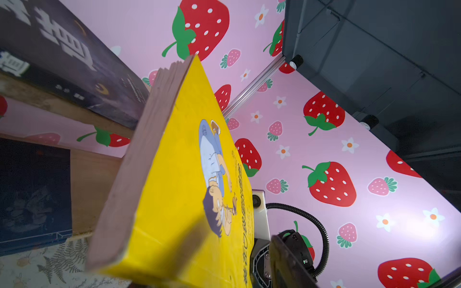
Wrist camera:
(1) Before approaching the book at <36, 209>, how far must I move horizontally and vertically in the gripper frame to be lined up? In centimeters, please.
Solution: 24.3 centimeters to the left / 6.9 centimeters down
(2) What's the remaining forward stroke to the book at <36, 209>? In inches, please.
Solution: 3.8 inches
